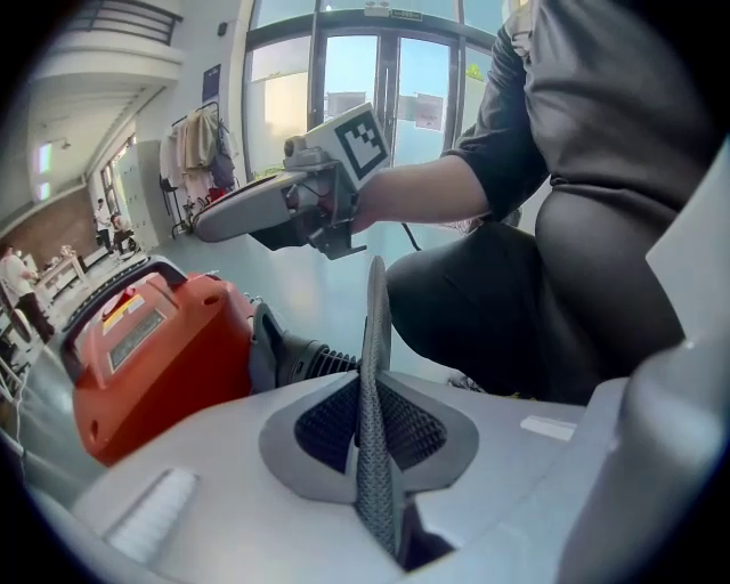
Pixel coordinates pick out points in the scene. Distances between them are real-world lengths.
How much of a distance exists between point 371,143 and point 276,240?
153mm

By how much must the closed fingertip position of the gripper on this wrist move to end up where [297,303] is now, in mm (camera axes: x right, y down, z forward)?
(-323, 21, 662)

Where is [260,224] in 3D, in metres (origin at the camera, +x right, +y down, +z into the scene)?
(-0.086, -0.053, 0.125)

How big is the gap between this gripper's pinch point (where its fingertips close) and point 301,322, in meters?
0.644

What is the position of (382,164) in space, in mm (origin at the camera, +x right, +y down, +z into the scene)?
(19, -128, 155)

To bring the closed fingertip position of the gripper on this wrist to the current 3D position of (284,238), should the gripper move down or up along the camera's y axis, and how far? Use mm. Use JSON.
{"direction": "up", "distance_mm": 116}

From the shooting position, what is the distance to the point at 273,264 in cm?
104.6

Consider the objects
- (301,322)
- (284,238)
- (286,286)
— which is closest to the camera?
(284,238)

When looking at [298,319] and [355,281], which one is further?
[355,281]

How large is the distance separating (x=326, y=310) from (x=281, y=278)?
0.381 m

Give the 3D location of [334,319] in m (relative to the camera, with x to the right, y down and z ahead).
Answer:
(-0.126, 0.135, 0.715)

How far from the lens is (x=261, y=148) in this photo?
161.9cm

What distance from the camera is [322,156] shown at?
12.6 cm

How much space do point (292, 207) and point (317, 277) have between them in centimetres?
84.1

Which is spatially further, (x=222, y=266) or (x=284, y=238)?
(x=222, y=266)

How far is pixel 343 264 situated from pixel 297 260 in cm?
31.8

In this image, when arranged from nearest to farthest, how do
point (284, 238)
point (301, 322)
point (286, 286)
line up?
point (284, 238) → point (301, 322) → point (286, 286)

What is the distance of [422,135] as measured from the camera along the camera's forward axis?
1.483 meters

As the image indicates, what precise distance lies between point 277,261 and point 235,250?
1.668 feet

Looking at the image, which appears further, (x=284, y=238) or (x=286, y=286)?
(x=286, y=286)

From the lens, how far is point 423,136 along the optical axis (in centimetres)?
149.0

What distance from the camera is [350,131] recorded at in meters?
0.119

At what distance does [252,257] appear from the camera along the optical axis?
1.111 meters

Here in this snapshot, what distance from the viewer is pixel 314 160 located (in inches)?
5.01

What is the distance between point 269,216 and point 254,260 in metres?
1.182

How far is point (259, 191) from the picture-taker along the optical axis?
4.36 inches
